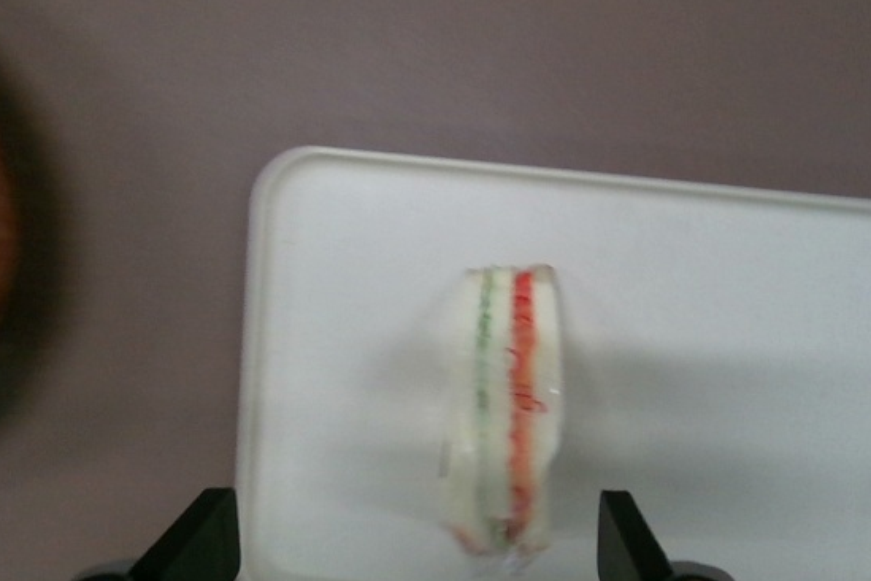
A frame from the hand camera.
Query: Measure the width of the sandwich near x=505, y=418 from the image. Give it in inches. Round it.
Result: 2in
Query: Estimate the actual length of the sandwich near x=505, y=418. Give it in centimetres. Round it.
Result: 15cm
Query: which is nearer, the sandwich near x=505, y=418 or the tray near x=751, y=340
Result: the sandwich
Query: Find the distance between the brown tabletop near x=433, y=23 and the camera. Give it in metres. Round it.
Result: 0.32m
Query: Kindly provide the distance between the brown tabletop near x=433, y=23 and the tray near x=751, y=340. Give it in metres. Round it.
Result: 0.24m
